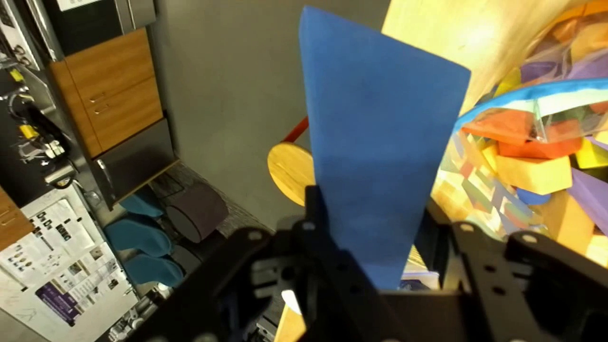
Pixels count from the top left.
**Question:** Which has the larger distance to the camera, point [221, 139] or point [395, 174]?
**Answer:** point [221, 139]

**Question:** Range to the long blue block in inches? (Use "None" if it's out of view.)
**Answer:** around 5.5 inches

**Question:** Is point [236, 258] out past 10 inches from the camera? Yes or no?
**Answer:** no

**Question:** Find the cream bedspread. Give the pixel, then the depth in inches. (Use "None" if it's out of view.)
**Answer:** None

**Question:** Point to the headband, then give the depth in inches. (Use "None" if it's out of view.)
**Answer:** None

